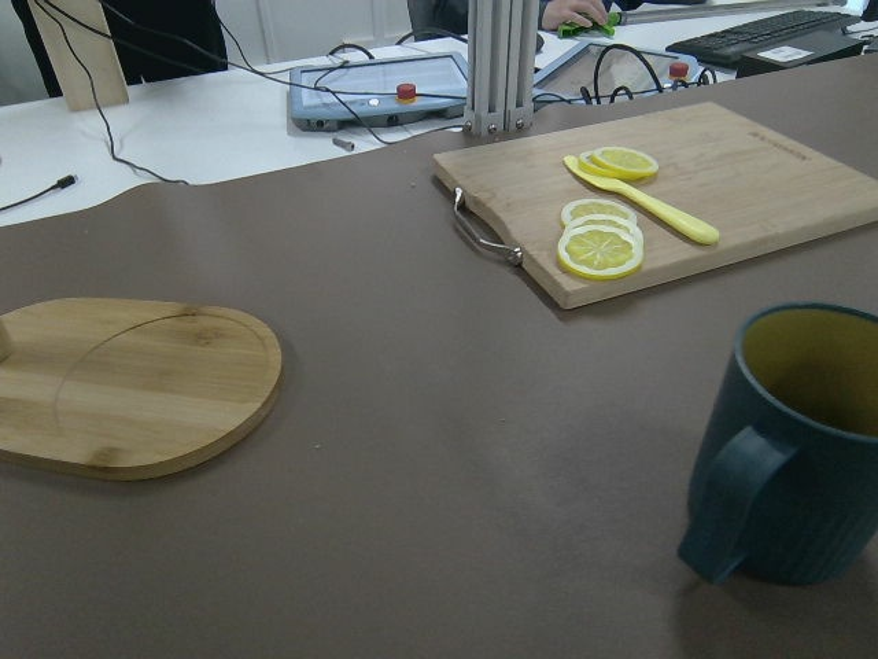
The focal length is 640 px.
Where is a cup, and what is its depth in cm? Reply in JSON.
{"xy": [785, 474], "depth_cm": 24.0}
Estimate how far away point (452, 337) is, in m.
0.417
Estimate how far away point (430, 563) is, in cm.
29.1
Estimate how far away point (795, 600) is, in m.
0.274
